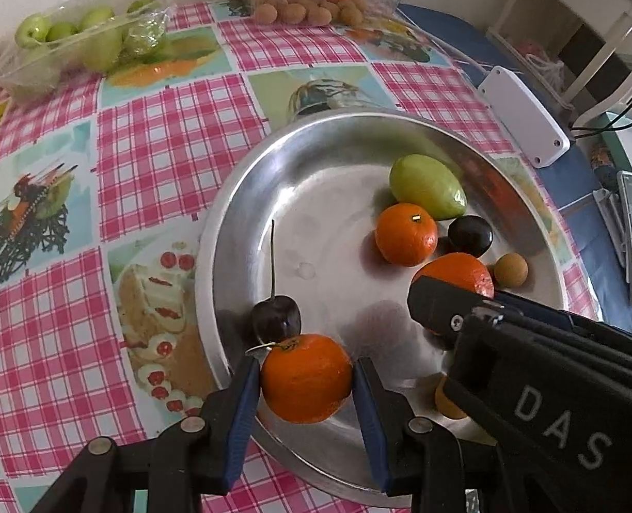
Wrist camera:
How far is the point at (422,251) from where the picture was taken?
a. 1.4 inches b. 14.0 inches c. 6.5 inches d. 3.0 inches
c
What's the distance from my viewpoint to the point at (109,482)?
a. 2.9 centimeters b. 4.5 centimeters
b
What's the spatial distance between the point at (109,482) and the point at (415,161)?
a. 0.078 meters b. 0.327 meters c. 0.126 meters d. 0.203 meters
d
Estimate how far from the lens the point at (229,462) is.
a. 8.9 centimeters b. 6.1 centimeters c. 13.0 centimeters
b
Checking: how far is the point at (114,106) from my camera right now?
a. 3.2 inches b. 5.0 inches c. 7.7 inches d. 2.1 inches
c
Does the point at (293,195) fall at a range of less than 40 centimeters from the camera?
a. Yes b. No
a
